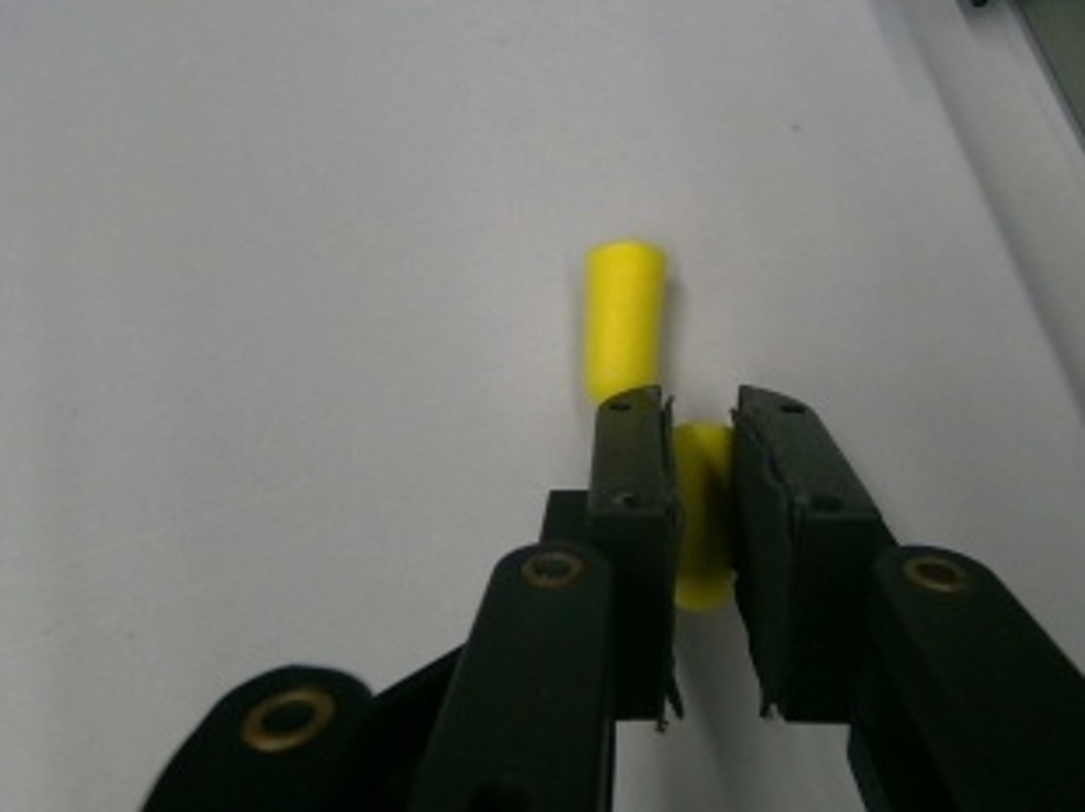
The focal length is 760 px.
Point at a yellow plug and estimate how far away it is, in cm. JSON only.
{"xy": [705, 498], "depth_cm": 9.1}
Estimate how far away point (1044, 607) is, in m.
0.11
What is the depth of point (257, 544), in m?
0.12
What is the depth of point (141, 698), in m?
0.11
